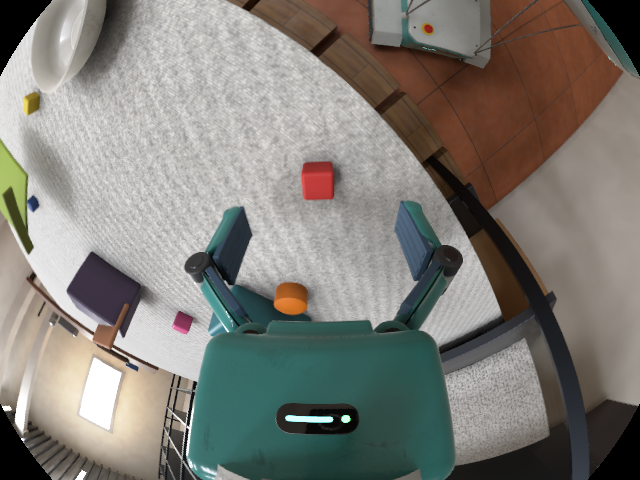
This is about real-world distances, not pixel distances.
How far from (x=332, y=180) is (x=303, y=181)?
21 mm

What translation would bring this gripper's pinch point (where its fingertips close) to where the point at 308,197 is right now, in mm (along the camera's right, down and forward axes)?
(-10, -18, 25)

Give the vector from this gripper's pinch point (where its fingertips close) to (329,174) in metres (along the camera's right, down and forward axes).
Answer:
(0.005, -0.032, 0.013)

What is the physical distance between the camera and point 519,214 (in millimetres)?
935

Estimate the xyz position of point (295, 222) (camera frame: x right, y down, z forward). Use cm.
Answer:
(-2.4, -1.7, 20.8)

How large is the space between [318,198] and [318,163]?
2.8 cm

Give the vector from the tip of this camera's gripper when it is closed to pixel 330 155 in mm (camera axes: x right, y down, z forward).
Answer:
(7, -52, 26)

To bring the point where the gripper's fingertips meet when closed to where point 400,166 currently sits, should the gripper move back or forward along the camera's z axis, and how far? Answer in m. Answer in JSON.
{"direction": "forward", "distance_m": 0.030}

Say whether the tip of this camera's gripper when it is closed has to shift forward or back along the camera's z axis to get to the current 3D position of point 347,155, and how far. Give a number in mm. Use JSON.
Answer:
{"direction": "forward", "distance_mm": 26}

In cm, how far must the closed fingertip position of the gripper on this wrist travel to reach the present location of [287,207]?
7.0

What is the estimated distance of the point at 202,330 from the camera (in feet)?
1.366

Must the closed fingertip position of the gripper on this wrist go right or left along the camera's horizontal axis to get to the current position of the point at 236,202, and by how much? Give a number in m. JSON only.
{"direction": "left", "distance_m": 0.080}

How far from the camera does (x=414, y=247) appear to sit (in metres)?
0.106

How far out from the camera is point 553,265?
649 millimetres

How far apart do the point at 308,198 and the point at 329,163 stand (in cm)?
3.2

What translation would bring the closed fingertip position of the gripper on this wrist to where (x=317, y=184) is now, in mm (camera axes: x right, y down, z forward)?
(-3, -26, 18)

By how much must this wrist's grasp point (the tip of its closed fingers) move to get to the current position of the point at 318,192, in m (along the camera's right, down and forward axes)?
(-0.002, -0.021, 0.022)

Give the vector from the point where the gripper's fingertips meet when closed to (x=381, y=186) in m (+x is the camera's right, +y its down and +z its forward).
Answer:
(0.052, -0.032, 0.044)

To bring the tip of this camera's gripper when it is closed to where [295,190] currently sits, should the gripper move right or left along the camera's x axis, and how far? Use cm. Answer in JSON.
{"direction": "left", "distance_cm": 2.3}

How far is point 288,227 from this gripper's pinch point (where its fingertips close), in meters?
0.083
